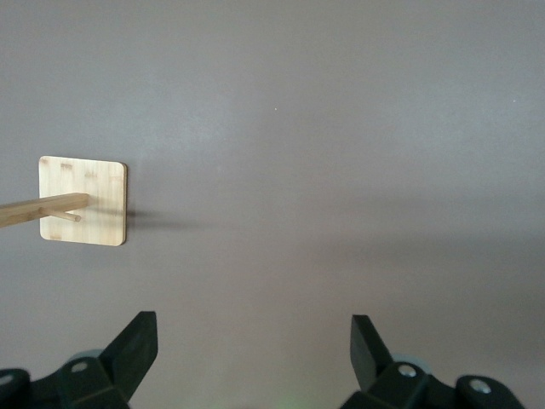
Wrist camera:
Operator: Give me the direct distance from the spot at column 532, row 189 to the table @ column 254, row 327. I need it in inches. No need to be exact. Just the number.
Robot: 23
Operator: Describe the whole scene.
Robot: A light wooden stand with a squarish base, a post and a small peg is at the left, over a plain grey surface. Two black gripper fingers reach in from the bottom edge, spread apart with nothing between them. The rest of the surface is empty, with soft reflections and shadows.
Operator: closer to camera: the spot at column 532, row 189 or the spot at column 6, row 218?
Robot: spot at column 6, row 218
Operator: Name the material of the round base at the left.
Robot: It's wood, but the base is squarish, not round.
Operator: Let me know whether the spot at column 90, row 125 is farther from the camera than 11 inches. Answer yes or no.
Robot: Yes.
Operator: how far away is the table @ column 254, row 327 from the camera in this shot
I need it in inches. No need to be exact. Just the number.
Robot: 26
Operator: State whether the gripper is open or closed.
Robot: Open
